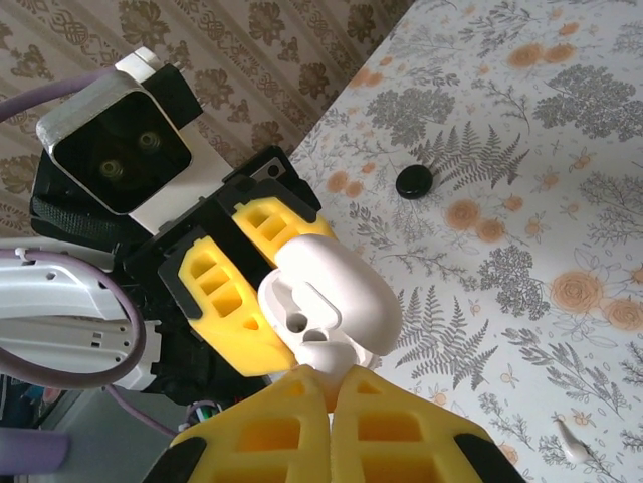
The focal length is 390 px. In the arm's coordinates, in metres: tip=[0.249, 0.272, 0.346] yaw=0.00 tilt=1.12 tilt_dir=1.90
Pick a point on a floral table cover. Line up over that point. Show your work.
Floral table cover: at (512, 266)
Going straight down, the gripper lands at: (545, 462)
Error right in the picture: about 0.022 m (as if seen from straight overhead; perspective puts the point's pixel left of the landing spot)
Error up in the picture: about 0.179 m
Picture right, in the arm's axes = (cos(yaw), sin(yaw)) = (cos(0.00), sin(0.00)) = (1.000, 0.000)
Picture up, in the arm's axes = (-sin(yaw), cos(yaw)) = (0.000, 1.000)
Move = error right * picture right + error up * picture up = 0.022 * (1.000, 0.000) + 0.179 * (0.000, 1.000) = (0.022, 0.179) m
Target = tip + move = (0.249, 0.272) + (0.022, 0.179) = (0.271, 0.451) m
Distance to move = sqrt(0.022^2 + 0.179^2) = 0.180 m
Lined up to begin with (within 0.02 m)? 0.180 >= 0.02, so no
